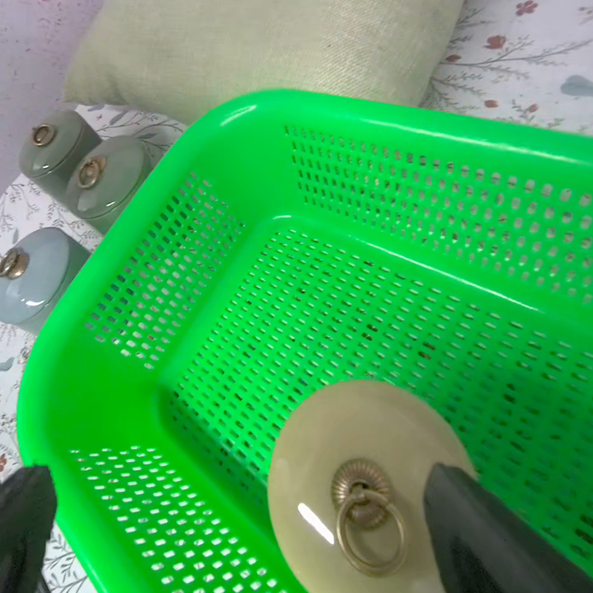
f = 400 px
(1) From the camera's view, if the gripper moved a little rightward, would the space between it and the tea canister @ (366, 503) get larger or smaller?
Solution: smaller
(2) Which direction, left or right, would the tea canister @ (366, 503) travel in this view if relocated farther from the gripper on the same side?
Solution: right
